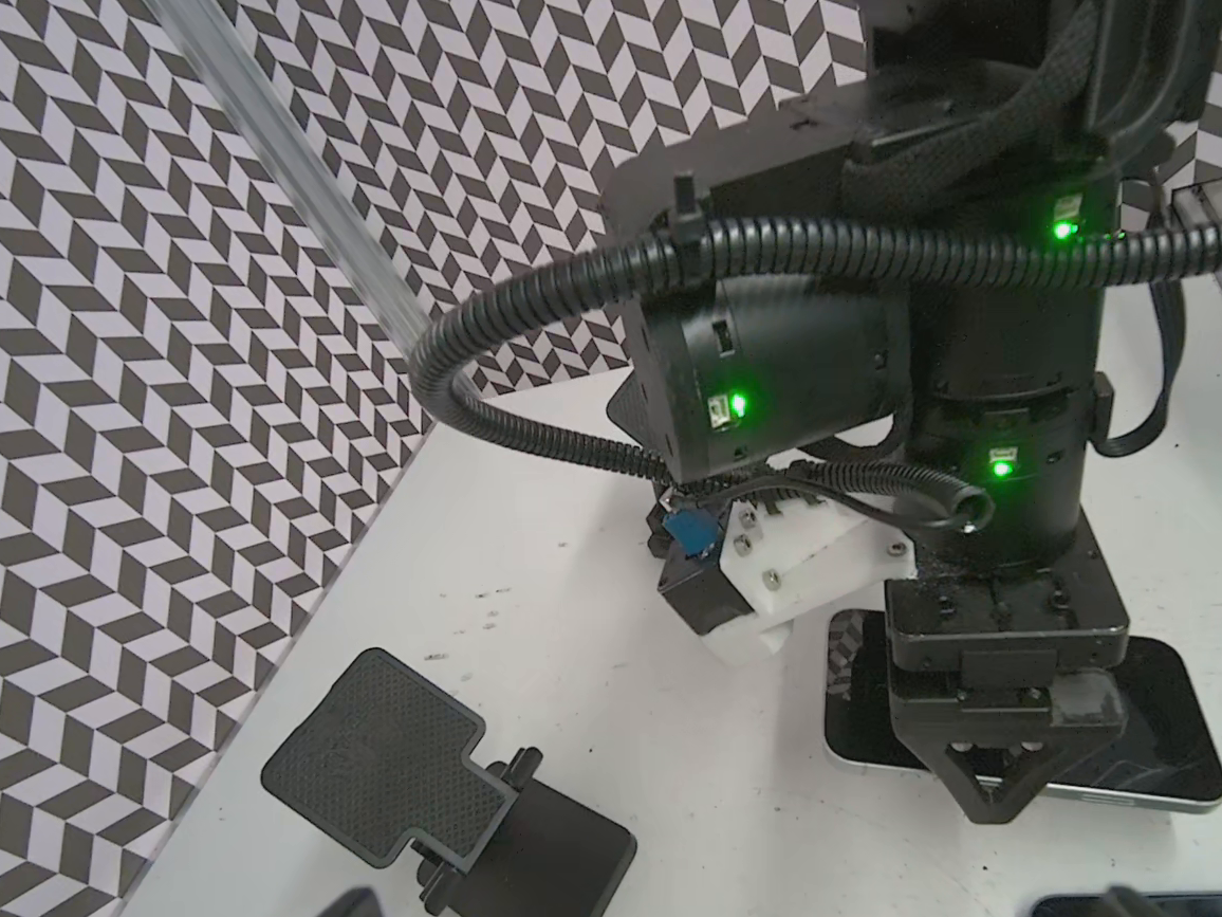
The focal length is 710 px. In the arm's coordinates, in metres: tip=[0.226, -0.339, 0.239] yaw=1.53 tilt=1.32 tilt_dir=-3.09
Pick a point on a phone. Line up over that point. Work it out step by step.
Phone: at (1159, 767)
Spot straight below the gripper: below the picture
Offset right in the picture ≈ 0.106 m
Offset up in the picture ≈ 0.107 m
Picture right, in the arm's axes = (cos(yaw), sin(yaw)) = (cos(1.53), sin(1.53)) = (0.041, 0.999)
Picture up, in the arm's axes = (-sin(yaw), cos(yaw)) = (-0.999, 0.041)
Move = offset right * picture right + offset up * picture up = 0.106 * (0.041, 0.999) + 0.107 * (-0.999, 0.041) = (-0.103, 0.110) m
New position = tip + move = (0.226, -0.339) + (-0.103, 0.110) = (0.123, -0.229) m
Distance to move = sqrt((-0.103)^2 + 0.110^2) = 0.151 m
Lined up to begin with (within 0.02 m)? 0.151 >= 0.02, so no
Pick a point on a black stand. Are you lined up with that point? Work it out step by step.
Black stand: at (524, 860)
Spot straight below the gripper: below the picture
Offset right in the picture ≈ -0.184 m
Offset up in the picture ≈ 0.115 m
Picture right, in the arm's axes = (cos(yaw), sin(yaw)) = (cos(1.53), sin(1.53)) = (0.041, 0.999)
Picture up, in the arm's axes = (-sin(yaw), cos(yaw)) = (-0.999, 0.041)
Move = offset right * picture right + offset up * picture up = -0.184 * (0.041, 0.999) + 0.115 * (-0.999, 0.041) = (-0.122, -0.179) m
New position = tip + move = (0.226, -0.339) + (-0.122, -0.179) = (0.104, -0.518) m
Distance to move = sqrt((-0.122)^2 + (-0.179)^2) = 0.217 m
Lined up (within 0.02 m)? 0.217 >= 0.02, so no
